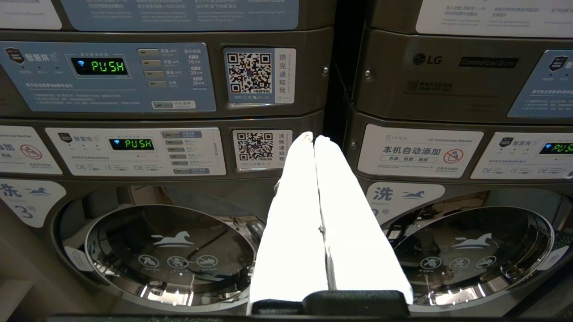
In camera coordinates, the QR sticker near (249, 65) has a depth of 41.2 cm.
A gripper closing on the QR sticker near (249, 65) needs an opening of about 6.2 cm.
